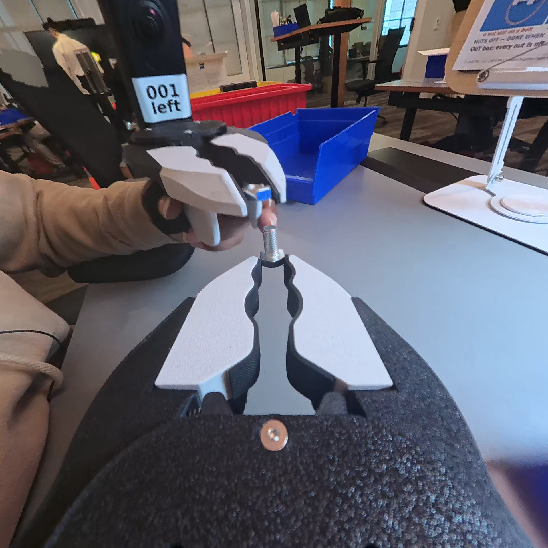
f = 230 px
**From where this photo was taken, how far away is the short silver threaded bolt at pixel column 270, row 241 (inches)? Roughly is fine. Just the number.**
5

**From where this photo was taken, how far away is the plain grey table at pixel column 370, row 267 (inches)? Roughly is fine. Just the number.**
11

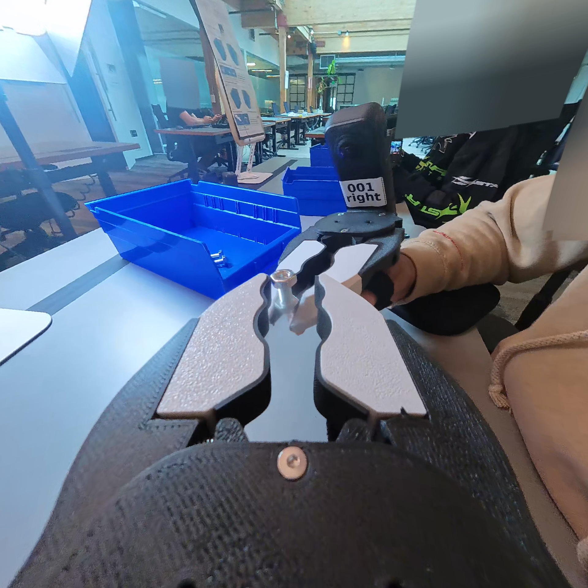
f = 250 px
**From where this photo was taken, how far away is the bolt at pixel column 280, row 299 (inches)? Roughly is fine. Just the number.**
6

**From where this photo was taken, how far away is the nut at pixel column 282, row 277 (inches)? Roughly is fine. Just the number.**
6

